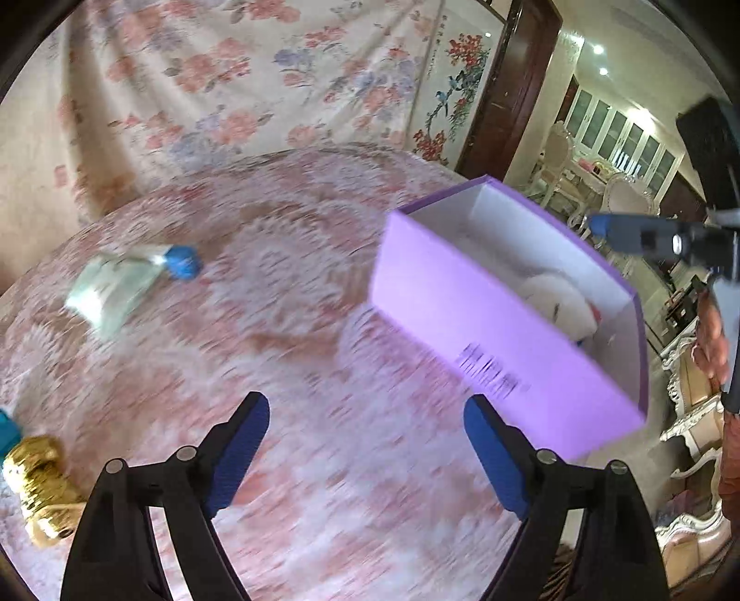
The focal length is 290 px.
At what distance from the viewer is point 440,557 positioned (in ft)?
0.557

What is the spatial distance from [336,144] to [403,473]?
0.740 metres

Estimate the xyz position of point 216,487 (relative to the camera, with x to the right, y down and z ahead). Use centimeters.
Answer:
(-4.1, 4.6, 6.1)

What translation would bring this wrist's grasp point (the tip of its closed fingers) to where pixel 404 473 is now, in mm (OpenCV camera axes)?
(33, 94, 83)

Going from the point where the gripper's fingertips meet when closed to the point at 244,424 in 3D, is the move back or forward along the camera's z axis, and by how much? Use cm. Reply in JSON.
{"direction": "back", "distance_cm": 4.6}

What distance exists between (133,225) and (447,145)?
5.251 feet

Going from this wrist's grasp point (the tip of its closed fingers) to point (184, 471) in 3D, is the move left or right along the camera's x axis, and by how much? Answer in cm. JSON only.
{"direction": "left", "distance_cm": 5.0}

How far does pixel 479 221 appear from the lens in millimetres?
413

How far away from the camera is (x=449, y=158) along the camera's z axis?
149.3cm

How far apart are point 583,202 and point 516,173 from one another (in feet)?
2.828

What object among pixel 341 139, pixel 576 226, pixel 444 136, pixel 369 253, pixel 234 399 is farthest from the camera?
pixel 576 226

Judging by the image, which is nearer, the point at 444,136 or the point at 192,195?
the point at 192,195

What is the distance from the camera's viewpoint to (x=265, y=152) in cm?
73.1

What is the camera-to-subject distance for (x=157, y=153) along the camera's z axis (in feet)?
1.602

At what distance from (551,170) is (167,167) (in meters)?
3.369

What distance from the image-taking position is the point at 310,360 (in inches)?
10.38

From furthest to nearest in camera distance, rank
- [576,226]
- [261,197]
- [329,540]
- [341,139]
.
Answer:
[576,226] → [341,139] → [261,197] → [329,540]

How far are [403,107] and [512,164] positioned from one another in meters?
1.921

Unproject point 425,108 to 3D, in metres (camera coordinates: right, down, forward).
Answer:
(0.283, -0.998, 1.056)

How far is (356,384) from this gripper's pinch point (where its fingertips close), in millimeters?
131

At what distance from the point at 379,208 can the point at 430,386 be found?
32.0 cm

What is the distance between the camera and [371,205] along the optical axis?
0.458m

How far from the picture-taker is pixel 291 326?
285 millimetres

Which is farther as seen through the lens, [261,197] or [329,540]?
[261,197]

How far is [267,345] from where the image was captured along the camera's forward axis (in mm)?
268

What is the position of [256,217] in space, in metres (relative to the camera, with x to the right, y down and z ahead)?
(-0.165, -0.154, 0.390)

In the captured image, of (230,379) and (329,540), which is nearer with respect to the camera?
(329,540)
